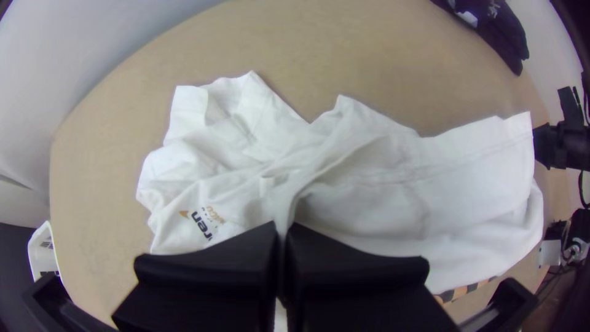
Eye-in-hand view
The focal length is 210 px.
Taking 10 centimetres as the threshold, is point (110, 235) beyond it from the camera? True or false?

true

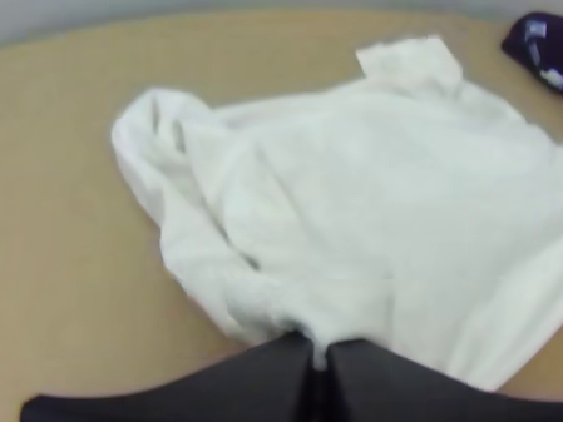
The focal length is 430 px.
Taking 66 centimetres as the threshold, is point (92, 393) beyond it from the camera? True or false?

false

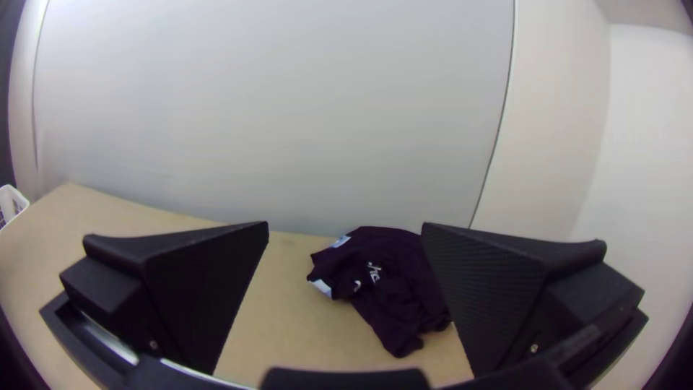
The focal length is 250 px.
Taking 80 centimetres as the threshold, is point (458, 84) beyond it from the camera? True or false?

false

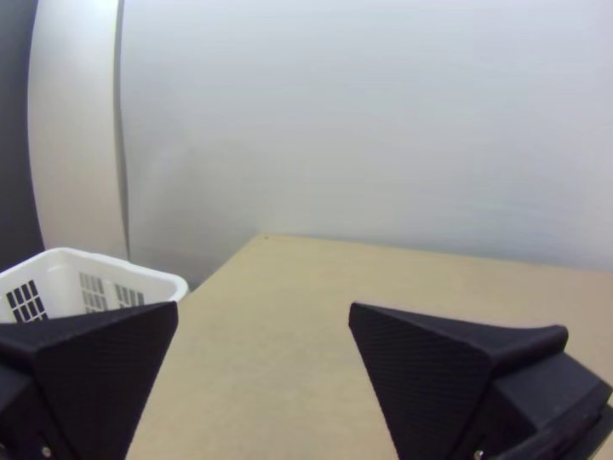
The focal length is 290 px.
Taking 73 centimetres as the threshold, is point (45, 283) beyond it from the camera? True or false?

false

